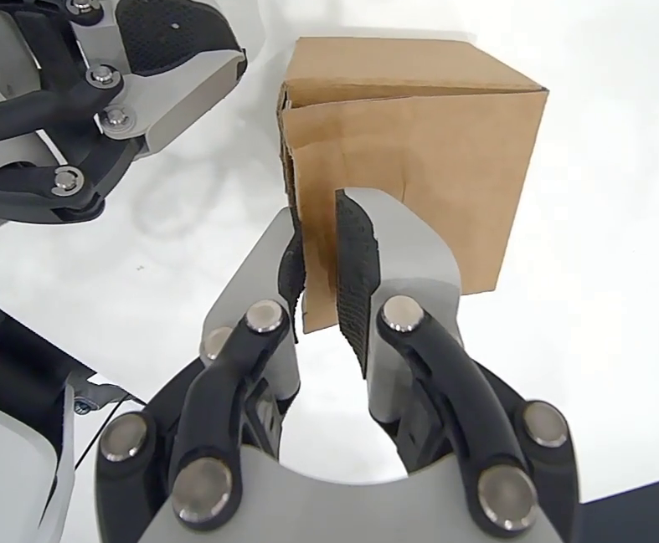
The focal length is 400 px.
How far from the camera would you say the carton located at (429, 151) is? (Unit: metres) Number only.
0.117
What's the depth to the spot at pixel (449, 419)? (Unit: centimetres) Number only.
7.2
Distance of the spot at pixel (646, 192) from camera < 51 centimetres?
yes
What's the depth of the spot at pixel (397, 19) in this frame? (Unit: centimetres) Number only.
16.9
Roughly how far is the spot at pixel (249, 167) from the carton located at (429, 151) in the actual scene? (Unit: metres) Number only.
0.136
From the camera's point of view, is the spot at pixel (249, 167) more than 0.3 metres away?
no
